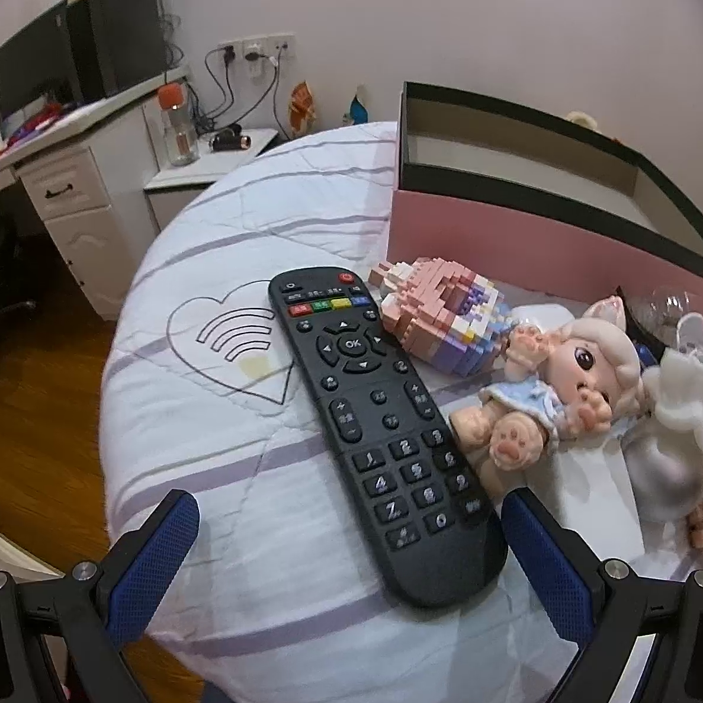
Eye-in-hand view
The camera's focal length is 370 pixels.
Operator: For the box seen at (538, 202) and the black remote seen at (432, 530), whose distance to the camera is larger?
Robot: box
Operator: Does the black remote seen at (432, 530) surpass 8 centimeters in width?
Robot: No.
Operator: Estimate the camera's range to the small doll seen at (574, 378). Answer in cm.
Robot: 10.1
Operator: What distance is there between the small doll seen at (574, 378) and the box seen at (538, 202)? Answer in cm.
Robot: 9.2
